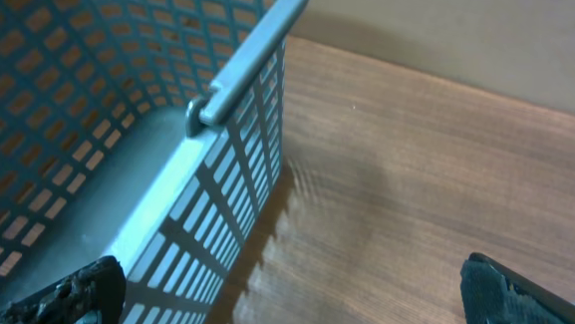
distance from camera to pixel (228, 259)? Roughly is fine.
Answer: 0.33 m
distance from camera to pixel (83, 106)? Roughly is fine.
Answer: 0.39 m
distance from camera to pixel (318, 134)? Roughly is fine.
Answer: 0.48 m
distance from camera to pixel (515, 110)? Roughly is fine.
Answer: 0.47 m
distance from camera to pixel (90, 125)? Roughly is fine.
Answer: 0.41 m
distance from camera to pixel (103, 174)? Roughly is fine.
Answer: 0.44 m
